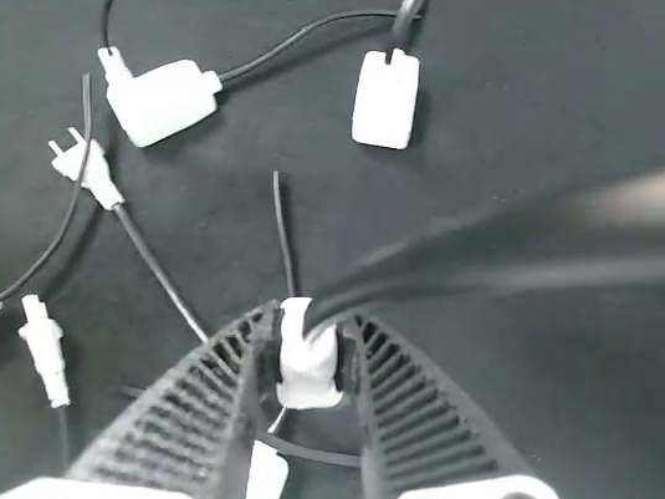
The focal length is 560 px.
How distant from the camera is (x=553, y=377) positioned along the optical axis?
0.260m

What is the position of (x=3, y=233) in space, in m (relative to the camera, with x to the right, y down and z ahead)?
(-0.169, -0.008, 0.293)

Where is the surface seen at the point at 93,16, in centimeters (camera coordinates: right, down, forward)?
(-14.2, -13.8, 33.7)

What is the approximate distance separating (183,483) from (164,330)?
20.0 centimetres

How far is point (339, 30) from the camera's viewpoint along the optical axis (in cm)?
32.7

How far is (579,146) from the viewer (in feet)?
0.977

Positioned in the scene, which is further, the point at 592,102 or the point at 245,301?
the point at 592,102

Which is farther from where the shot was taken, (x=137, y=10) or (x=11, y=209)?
(x=137, y=10)

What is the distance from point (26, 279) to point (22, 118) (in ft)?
0.312

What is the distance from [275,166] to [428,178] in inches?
3.19

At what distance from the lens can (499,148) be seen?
0.980 ft

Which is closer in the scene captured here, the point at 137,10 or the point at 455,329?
the point at 455,329

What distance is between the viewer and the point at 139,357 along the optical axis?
27.0 cm

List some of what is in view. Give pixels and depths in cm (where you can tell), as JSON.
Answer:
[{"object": "loose two-prong plug", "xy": [95, 176], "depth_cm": 29.5}, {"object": "small white connector", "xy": [308, 371], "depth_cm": 12.1}, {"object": "white socket block", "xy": [260, 484], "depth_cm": 23.7}, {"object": "thick black cable", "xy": [471, 249]}, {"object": "bigger socket", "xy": [160, 98], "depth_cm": 29.4}, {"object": "lone socket", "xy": [384, 98], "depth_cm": 28.9}]

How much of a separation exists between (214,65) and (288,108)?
0.052 meters

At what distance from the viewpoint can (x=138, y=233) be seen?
28.9 centimetres

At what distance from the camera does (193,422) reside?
93mm

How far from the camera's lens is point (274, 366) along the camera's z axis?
0.398ft
